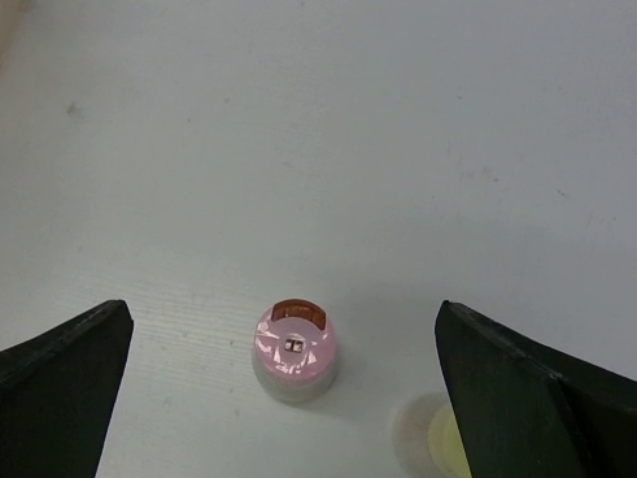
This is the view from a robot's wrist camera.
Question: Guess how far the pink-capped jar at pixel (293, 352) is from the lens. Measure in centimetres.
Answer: Its depth is about 28 centimetres.

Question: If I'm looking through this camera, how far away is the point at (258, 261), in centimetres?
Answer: Around 41 centimetres.

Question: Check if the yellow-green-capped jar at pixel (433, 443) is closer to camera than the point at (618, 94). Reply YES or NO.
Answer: YES

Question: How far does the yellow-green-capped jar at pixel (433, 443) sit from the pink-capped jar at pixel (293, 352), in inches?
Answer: About 4 inches.

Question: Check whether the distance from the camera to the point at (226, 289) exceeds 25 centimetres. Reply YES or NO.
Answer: YES

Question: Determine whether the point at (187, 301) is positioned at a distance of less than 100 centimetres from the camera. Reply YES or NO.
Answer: YES

